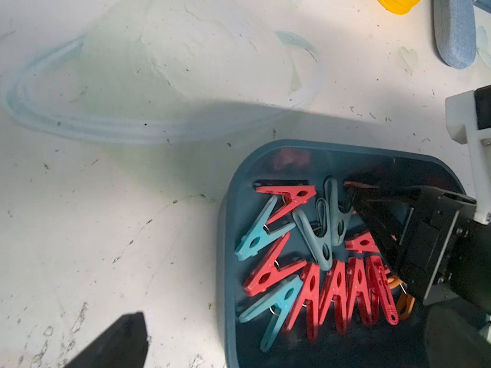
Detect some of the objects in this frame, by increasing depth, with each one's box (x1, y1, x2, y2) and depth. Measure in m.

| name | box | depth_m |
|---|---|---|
| teal clothespin | [238, 274, 303, 352] | 0.239 |
| red clothespin | [243, 233, 306, 297] | 0.243 |
| teal clothespin | [235, 195, 295, 261] | 0.245 |
| red clothespin | [282, 263, 321, 342] | 0.250 |
| red clothespin | [256, 185, 316, 224] | 0.266 |

